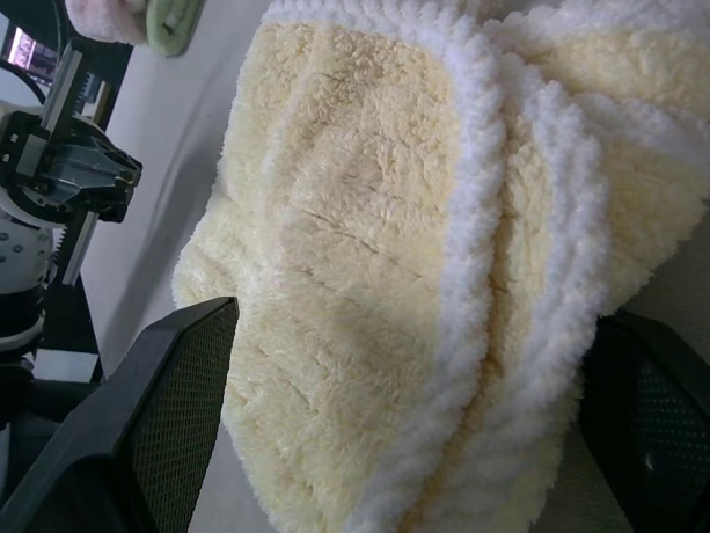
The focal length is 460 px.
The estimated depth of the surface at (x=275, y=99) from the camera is 140 mm.
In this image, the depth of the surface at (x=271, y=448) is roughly 106 mm.
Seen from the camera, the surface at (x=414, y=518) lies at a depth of 71 mm.
